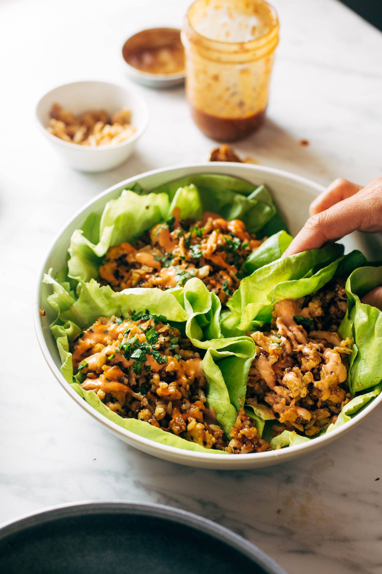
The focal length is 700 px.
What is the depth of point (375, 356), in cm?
40.5
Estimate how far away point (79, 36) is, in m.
0.686
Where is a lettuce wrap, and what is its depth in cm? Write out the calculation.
Position in the image: (162, 208)
Edges: (72, 234), (272, 201)
Span in the image = √((272 - 72)² + (234 - 201)²) = 203 px
Actual span ≈ 14.1 cm
Depth = focal length × actual span / span in the image = 700 × 14.1 / 203 = 48.6 cm
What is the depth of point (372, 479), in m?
0.421
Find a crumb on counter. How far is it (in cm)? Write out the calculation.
Position in the image: (229, 155)
Edges: (210, 152), (258, 161)
Span in the image = √((258 - 210)² + (161 - 152)²) = 49 px
Actual span ≈ 3.7 cm
Depth = focal length × actual span / span in the image = 700 × 3.7 / 49 = 52.9 cm
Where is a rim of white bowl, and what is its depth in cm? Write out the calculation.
Position in the image: (97, 147)
Edges: (37, 120), (149, 115)
Span in the image = √((149 - 37)² + (120 - 115)²) = 112 px
Actual span ≈ 8.8 cm
Depth = focal length × actual span / span in the image = 700 × 8.8 / 112 = 55.0 cm
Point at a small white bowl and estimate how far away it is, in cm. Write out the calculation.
Position in the image: (88, 102)
Edges: (38, 104), (141, 135)
Span in the image = √((141 - 38)² + (135 - 104)²) = 108 px
Actual span ≈ 8.7 cm
Depth = focal length × actual span / span in the image = 700 × 8.7 / 108 = 56.4 cm
